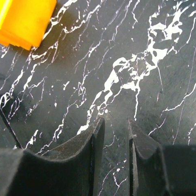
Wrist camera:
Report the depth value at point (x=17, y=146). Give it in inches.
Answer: 12.9 inches
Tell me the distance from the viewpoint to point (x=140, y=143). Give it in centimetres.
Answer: 8.4 centimetres
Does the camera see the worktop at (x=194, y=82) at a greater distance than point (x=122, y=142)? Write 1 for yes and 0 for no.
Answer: 0
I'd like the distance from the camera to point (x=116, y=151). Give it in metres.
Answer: 0.209 metres
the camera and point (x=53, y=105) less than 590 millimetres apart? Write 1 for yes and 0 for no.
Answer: 1
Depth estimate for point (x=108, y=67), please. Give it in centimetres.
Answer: 24.8 centimetres
